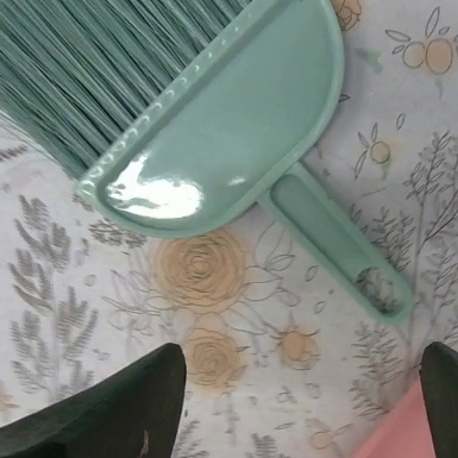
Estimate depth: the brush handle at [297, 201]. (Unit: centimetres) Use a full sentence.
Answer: Along the camera's viewing axis, the brush handle at [297, 201] is 21.2 cm out.
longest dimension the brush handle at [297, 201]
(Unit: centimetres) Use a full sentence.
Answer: From one end to the other, the brush handle at [297, 201] is roughly 8.1 cm.
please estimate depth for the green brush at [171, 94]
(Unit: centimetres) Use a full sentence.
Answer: The estimated depth of the green brush at [171, 94] from the camera is 20.0 cm.
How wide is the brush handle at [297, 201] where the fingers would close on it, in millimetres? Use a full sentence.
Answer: The width across the brush handle at [297, 201] works out to 21 mm.
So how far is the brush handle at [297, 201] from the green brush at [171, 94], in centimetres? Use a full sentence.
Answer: The Euclidean distance from the brush handle at [297, 201] to the green brush at [171, 94] measures 6.4 cm.
